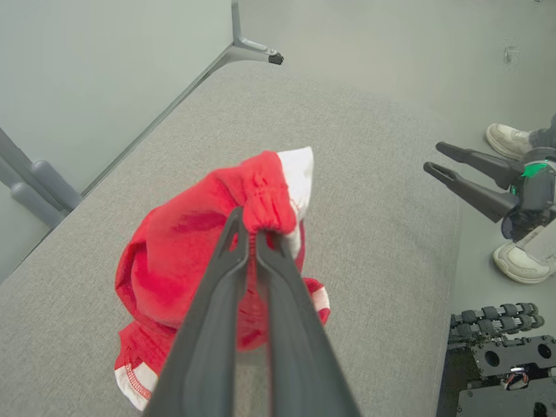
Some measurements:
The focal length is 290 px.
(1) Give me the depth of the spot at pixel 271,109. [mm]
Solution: approx. 452 mm
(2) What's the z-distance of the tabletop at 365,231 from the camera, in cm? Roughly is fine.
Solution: approx. 36 cm
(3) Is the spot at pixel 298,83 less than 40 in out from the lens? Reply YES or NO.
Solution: YES
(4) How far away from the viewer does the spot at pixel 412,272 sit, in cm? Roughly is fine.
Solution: approx. 34 cm
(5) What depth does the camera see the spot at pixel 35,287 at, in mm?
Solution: approx. 270 mm
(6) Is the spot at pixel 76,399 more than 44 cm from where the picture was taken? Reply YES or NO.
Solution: NO
